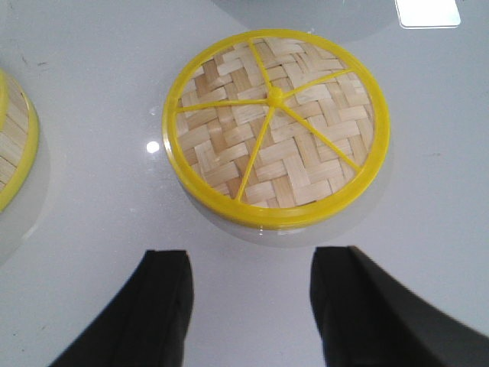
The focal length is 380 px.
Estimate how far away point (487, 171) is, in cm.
35.7
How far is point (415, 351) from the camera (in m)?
0.069
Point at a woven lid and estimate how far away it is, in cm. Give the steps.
Location: (276, 124)
Edges: (163, 129), (388, 129)
Size in the image = 388 - 163 = 225 px
Real size ~ 21.5 cm
Distance = focal length * real size / size in the image = 380 * 21.5 / 225 = 36.3 cm
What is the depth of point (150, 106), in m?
0.399
